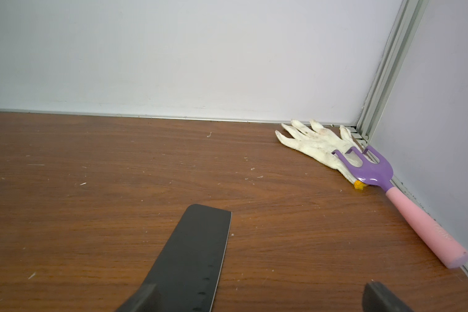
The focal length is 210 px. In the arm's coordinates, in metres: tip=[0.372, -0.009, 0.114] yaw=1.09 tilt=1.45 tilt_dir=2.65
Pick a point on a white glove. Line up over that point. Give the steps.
White glove: pixel (312, 144)
Going straight down, the gripper lands: below the picture
Gap right in the picture: about 0.118 m
Gap up in the picture: about 0.311 m
Picture right, in the arm's axes = (cos(yaw), sin(yaw)) = (cos(1.09), sin(1.09)) = (0.462, 0.887)
Picture up, in the arm's axes = (-sin(yaw), cos(yaw)) = (-0.887, 0.462)
Move = gap right * picture right + gap up * picture up = 0.118 * (0.462, 0.887) + 0.311 * (-0.887, 0.462) = (-0.221, 0.248) m
New position = tip + move = (0.372, -0.009) + (-0.221, 0.248) = (0.151, 0.239) m
Length of the move = sqrt((-0.221)^2 + 0.248^2) = 0.332 m
Lined up before the move (within 0.02 m)? 0.332 >= 0.02, so no
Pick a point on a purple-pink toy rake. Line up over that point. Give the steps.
Purple-pink toy rake: pixel (406, 212)
Going straight down, the gripper lands: below the picture
Gap right in the picture: about 0.206 m
Gap up in the picture: about 0.150 m
Picture right, in the arm's axes = (cos(yaw), sin(yaw)) = (cos(1.09), sin(1.09)) = (0.462, 0.887)
Picture up, in the arm's axes = (-sin(yaw), cos(yaw)) = (-0.887, 0.462)
Move = gap right * picture right + gap up * picture up = 0.206 * (0.462, 0.887) + 0.150 * (-0.887, 0.462) = (-0.038, 0.252) m
New position = tip + move = (0.372, -0.009) + (-0.038, 0.252) = (0.334, 0.243) m
Length of the move = sqrt((-0.038)^2 + 0.252^2) = 0.255 m
Lined up before the move (within 0.02 m)? 0.255 >= 0.02, so no
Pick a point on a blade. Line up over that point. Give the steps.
Blade: pixel (193, 267)
Going straight down, the gripper lands: below the picture
Gap right in the picture: about -0.054 m
Gap up in the picture: about 0.070 m
Picture right, in the arm's axes = (cos(yaw), sin(yaw)) = (cos(1.09), sin(1.09)) = (0.462, 0.887)
Picture up, in the arm's axes = (-sin(yaw), cos(yaw)) = (-0.887, 0.462)
Move = gap right * picture right + gap up * picture up = -0.054 * (0.462, 0.887) + 0.070 * (-0.887, 0.462) = (-0.087, -0.016) m
New position = tip + move = (0.372, -0.009) + (-0.087, -0.016) = (0.285, -0.025) m
Length of the move = sqrt((-0.087)^2 + (-0.016)^2) = 0.088 m
Lined up before the move (within 0.02 m)? 0.088 >= 0.02, so no
